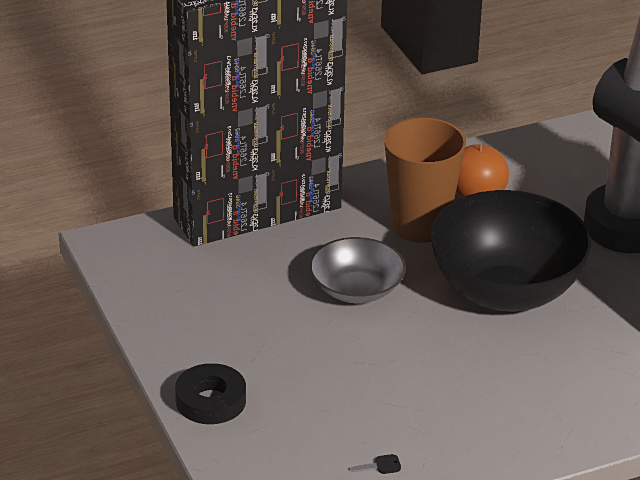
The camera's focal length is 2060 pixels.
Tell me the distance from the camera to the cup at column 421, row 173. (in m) 2.20 meters
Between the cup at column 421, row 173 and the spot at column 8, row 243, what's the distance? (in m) 1.65 meters
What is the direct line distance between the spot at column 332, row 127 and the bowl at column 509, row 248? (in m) 0.23 meters
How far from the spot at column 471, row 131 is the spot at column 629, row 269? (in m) 1.79 meters
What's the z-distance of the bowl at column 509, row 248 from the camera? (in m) 2.24 meters
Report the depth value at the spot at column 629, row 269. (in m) 2.23 meters
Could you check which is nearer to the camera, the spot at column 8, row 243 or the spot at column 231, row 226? The spot at column 231, row 226
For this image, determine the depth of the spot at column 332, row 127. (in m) 2.24 meters
